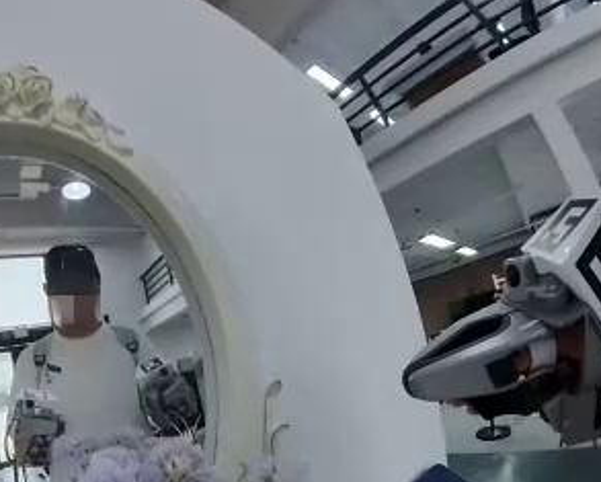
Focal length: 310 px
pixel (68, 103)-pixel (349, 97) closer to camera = Pixel (68, 103)
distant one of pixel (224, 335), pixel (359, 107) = Pixel (359, 107)
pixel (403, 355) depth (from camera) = 32.3 in
